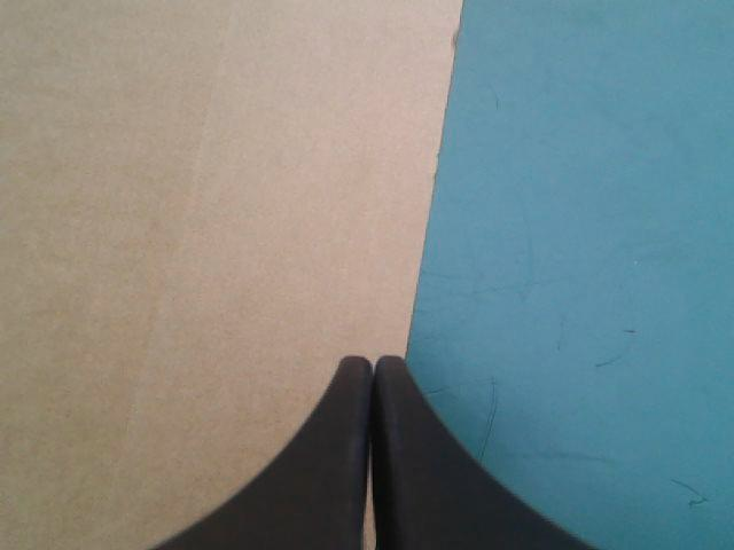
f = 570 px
1. How far from the camera would you say pixel (x=723, y=350) is? Give it in cm.
21.6
2. From the viewpoint of this shot, is pixel (x=529, y=344) under 48 centimetres away? Write 1 for yes and 0 for no.
1
3. How far is pixel (x=155, y=256) away from pixel (x=529, y=344)? Give it in cm.
15.3
4. Relative to pixel (x=467, y=458), how far back does pixel (x=155, y=256) sit? Give it in cm.
15.1
5. What depth would a depth sensor at the camera report for pixel (x=547, y=124)? Give it in cm.
23.7
6. Work out how far pixel (x=44, y=343) is from the camera's viewpoint. Give it in cm.
22.6
7. please estimate depth for pixel (x=100, y=85)
Give it in cm.
24.8
